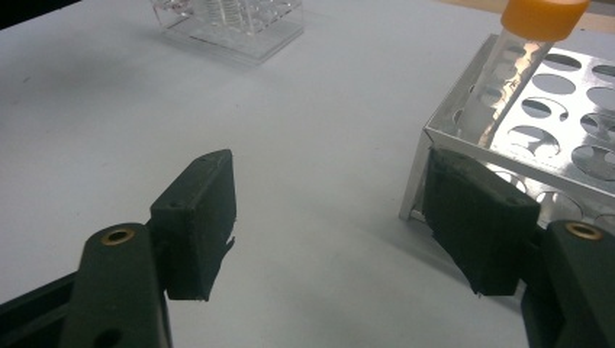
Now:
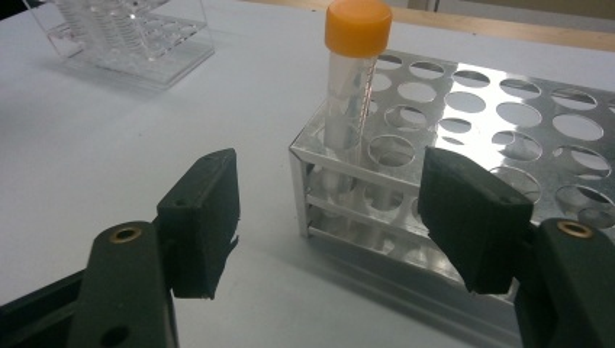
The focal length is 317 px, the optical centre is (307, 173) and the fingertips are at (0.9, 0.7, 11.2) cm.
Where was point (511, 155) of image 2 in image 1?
out of view
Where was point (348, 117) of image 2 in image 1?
[494, 103]
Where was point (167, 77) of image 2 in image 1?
[260, 53]
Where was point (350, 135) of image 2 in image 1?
[489, 121]
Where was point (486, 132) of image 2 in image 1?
out of view
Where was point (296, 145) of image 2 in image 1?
[430, 126]
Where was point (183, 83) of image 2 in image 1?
[274, 59]
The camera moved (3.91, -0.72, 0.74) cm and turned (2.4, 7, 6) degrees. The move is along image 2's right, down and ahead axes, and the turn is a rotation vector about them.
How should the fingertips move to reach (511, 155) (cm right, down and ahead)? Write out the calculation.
Same point in image 1: out of view, so can't triangulate
Estimated depth: about 12.7 cm
Right of the camera = (x - centre x) * depth / focal length = (511 - 307) * 12.7 / 317 = 8.2 cm
Down from the camera = (y - centre y) * depth / focal length = (155 - 173) * 12.7 / 317 = -0.7 cm
Offset = (right, down, depth) - fingertips = (8.2, -0.7, 12.7) - (0.9, 0.7, 11.2) = (7.3, -1.4, 1.5) cm
Between the fingers? no
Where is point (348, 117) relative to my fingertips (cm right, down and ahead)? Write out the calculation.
Same point in image 1: (494, 103)
Lens distortion: small
With the camera's turn undone = (494, 103) rotated by (-2.4, -7, -6) degrees = (437, 105)
Parallax in x = 437 - 348 = 89 px
Pixels from centre = 437 - 307 = 130 px
Depth = (focal length * move right - pixels from centre * move ahead) / parallax = (317 * 3.91 - 130 * 0.74) / 89 = (1239.47 - 96.2) / 89 = 1143.27 / 89 = 12.8 cm
Right of the camera = (x - centre x) * depth / focal length = (348 - 307) * 12.8 / 317 = 1.7 cm
Down from the camera = (y - centre y) * depth / focal length = (117 - 173) * 12.8 / 317 = -2.3 cm
Offset = (right, down, depth) - fingertips = (1.7, -2.3, 12.8) - (0.9, 0.7, 11.2) = (0.8, -3.0, 1.6) cm
Between the fingers? no
